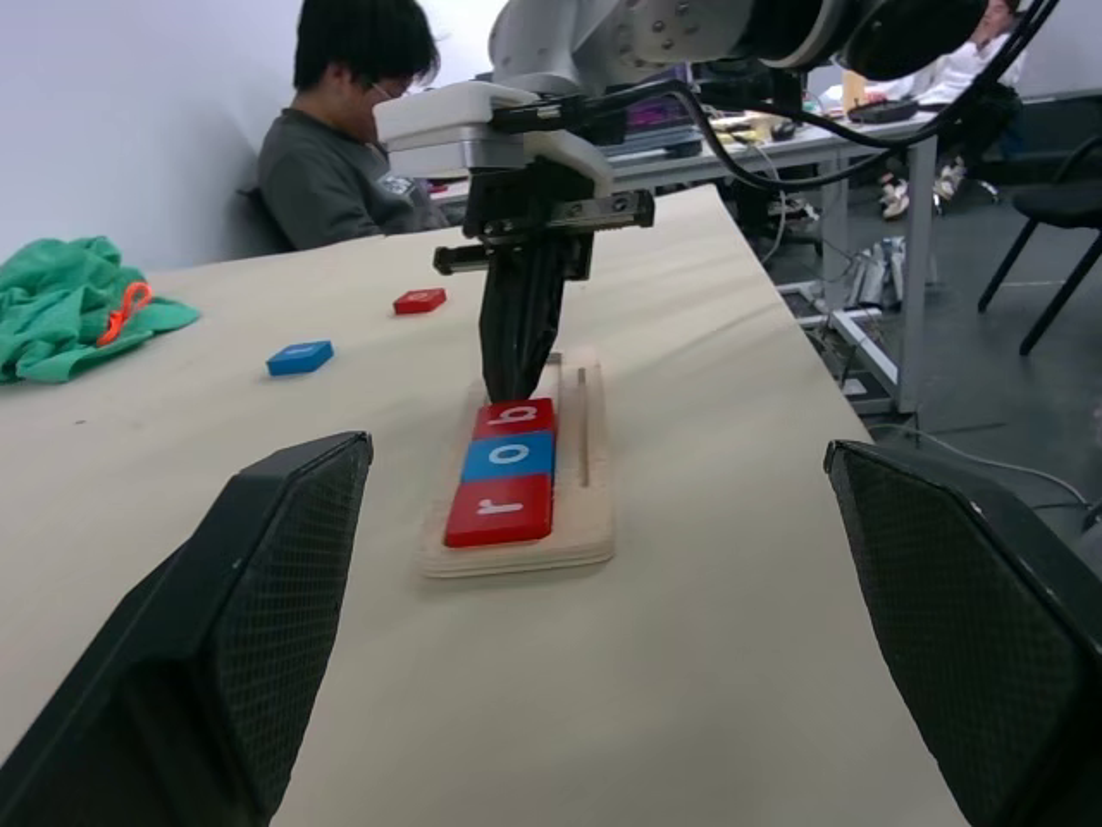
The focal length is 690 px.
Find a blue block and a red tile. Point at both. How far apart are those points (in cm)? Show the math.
Blue block: at (307, 357), depth ≈ 38.2 cm
Red tile: at (495, 512), depth ≈ 20.0 cm
Difference in the image plane ≈ 13.3 cm
Depth difference = 38.2 - 20.0 = 18.2 cm
Straight-line distance = sqrt(difference in the image plane^2 + depth difference^2) = sqrt(13.3^2 + 18.2^2) = 22.5 cm
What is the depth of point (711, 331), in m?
0.322
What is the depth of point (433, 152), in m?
0.223
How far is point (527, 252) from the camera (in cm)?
26.4
